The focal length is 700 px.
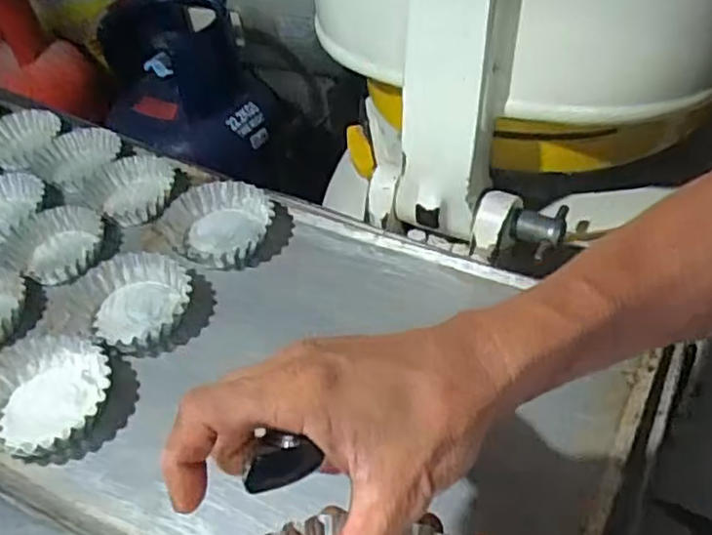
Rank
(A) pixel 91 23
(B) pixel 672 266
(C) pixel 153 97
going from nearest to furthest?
(B) pixel 672 266 → (C) pixel 153 97 → (A) pixel 91 23

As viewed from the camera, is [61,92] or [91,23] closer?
[61,92]

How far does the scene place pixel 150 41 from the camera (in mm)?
1196

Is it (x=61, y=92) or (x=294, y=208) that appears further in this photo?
(x=61, y=92)

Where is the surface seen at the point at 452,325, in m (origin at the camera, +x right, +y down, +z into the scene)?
(0.042, 0.026, 0.310)

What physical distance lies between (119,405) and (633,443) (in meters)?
0.37

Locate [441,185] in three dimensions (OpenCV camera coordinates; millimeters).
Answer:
(81, -78, 668)

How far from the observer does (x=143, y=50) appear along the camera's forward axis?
47.39 inches

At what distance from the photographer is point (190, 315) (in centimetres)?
59.5

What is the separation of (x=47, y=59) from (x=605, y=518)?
4.207ft

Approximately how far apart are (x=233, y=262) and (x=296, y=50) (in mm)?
970

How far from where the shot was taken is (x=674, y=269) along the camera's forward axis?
320 millimetres

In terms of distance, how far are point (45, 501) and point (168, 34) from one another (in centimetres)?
92.1

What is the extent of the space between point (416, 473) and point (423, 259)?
0.36m

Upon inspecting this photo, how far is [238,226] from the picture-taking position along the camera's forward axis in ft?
2.22

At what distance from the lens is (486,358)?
29.4 centimetres

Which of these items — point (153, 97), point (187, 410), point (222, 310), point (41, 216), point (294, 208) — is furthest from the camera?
point (153, 97)

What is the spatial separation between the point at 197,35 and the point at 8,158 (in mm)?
481

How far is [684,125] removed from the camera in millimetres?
689

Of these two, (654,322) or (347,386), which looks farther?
(654,322)

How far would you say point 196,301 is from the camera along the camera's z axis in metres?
0.61

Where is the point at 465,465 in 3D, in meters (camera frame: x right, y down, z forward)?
(0.044, 0.079, 0.282)

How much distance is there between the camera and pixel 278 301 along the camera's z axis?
23.72 inches
